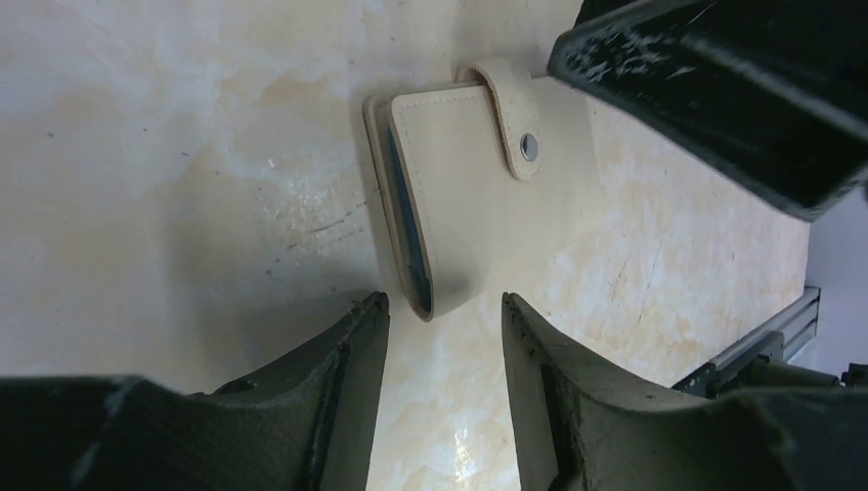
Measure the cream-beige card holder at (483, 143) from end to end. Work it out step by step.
Physical size ≈ 8.0 cm
Opposite edges: (464, 67), (512, 276)
Size in pixels = √((512 - 464)² + (276 - 67)²) = 214 px
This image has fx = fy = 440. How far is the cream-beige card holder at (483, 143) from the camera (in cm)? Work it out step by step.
Depth = focal length · physical size / size in pixels = 440 · 8.0 / 214 = 16.4 cm
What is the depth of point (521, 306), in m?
0.128
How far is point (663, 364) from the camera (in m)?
0.312
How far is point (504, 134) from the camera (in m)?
0.154
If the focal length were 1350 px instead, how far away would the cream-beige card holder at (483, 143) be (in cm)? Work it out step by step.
Depth = focal length · physical size / size in pixels = 1350 · 8.0 / 214 = 50.5 cm
